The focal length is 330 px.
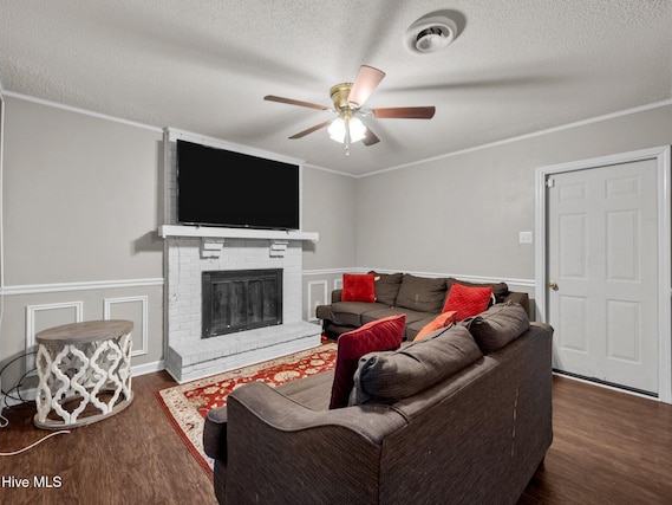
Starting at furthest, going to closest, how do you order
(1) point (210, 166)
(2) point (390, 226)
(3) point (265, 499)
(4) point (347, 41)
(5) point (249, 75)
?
(2) point (390, 226) → (1) point (210, 166) → (5) point (249, 75) → (4) point (347, 41) → (3) point (265, 499)

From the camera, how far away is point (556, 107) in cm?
287

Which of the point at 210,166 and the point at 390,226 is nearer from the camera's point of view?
the point at 210,166

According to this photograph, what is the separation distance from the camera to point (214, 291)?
3.69 m

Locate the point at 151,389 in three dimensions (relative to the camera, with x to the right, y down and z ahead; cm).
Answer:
(-162, 120, 287)

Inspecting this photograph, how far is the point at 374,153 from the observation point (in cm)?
418

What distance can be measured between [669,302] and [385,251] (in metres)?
3.04

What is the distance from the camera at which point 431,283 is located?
409cm

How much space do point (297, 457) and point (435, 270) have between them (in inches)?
145

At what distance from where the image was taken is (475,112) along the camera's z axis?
2.98 meters

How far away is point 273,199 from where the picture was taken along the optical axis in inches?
165

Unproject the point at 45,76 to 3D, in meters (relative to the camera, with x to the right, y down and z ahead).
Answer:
(-2.10, -1.27, 2.35)

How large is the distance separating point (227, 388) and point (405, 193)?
11.1ft

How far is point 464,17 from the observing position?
5.79 feet

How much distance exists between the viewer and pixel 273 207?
418cm

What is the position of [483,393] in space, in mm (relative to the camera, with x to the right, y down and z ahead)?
(567, 540, 1274)

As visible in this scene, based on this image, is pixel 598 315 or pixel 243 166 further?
pixel 243 166

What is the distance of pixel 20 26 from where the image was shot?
1.83m

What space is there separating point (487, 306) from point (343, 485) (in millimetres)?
2840

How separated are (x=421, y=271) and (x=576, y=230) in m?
1.82

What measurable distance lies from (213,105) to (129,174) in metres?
1.15

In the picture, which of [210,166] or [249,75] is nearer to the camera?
[249,75]

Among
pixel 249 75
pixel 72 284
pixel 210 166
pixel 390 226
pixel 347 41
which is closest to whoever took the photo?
pixel 347 41
